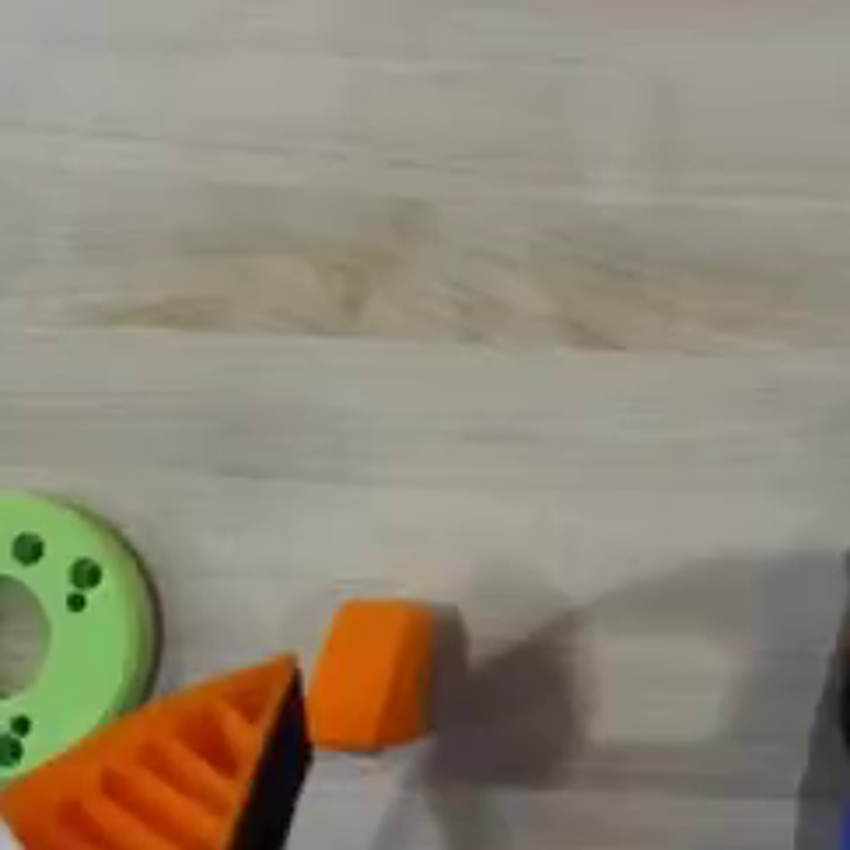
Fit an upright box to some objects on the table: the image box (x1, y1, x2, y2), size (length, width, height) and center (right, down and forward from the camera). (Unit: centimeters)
orange cube: [308, 598, 437, 752]; [3.8, 2.6, 8.7]; [-1.2, 6.8, 35.1] cm

